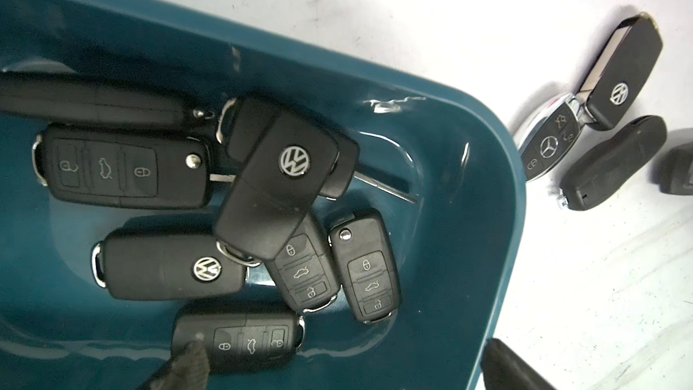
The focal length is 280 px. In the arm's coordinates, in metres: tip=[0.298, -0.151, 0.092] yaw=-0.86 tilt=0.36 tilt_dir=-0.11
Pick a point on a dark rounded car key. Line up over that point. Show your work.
Dark rounded car key: at (146, 266)
Spot straight below the gripper: (309, 270)
Gap right in the picture ≈ -0.075 m
Gap up in the picture ≈ 0.011 m
Picture right, in the arm's axes = (cos(yaw), sin(yaw)) = (cos(-0.86), sin(-0.86)) = (0.652, -0.758)
Picture up, in the arm's axes = (-sin(yaw), cos(yaw)) = (0.758, 0.652)
Move = gap right × picture right + gap up × picture up = -0.075 × (0.652, -0.758) + 0.011 × (0.758, 0.652) = (-0.041, 0.064) m
Target = tip + move = (0.298, -0.151) + (-0.041, 0.064) = (0.257, -0.087) m
Distance to move = √((-0.041)² + 0.064²) = 0.076 m
Lined up to begin with (within 0.02 m)? 0.076 ≥ 0.02, so no
